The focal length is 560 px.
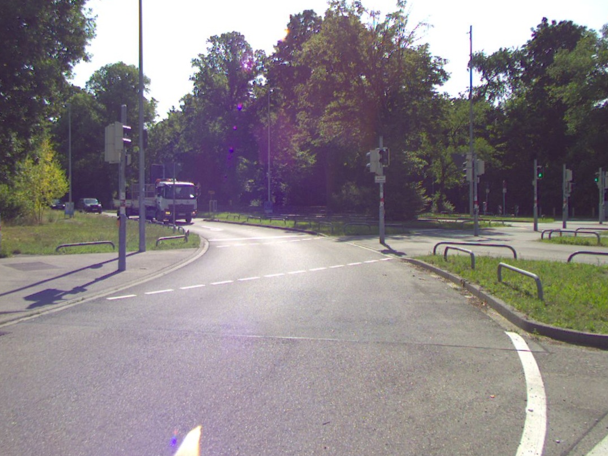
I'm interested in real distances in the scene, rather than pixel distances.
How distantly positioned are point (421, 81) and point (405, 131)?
137 inches

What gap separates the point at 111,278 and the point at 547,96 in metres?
64.7

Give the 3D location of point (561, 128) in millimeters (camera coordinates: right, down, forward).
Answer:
(26935, -10275, 64083)

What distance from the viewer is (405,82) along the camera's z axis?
3794cm

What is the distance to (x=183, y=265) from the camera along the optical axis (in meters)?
13.0

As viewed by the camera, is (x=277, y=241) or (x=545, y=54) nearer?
(x=277, y=241)

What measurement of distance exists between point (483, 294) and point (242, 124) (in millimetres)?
55330

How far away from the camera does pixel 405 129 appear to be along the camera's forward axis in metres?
36.7

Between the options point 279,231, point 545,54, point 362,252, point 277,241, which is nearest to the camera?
point 362,252

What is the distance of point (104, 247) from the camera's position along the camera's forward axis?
1579cm

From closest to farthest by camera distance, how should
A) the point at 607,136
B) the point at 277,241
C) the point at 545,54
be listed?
the point at 277,241
the point at 607,136
the point at 545,54

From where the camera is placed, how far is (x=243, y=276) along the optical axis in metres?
11.2

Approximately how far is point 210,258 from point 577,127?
167ft

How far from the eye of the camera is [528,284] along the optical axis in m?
9.33

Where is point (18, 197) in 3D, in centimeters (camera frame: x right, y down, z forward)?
(-1655, -162, 3068)

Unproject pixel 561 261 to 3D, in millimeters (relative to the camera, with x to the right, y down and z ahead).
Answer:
(5447, 663, 13167)

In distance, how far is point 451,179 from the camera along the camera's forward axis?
196ft

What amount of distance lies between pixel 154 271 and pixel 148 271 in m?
0.17

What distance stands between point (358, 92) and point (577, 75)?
2823 centimetres

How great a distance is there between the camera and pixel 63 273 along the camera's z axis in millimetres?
10777

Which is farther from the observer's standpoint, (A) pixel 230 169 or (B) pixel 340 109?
(A) pixel 230 169

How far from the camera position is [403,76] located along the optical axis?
1453 inches

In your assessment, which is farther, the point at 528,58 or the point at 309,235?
the point at 528,58
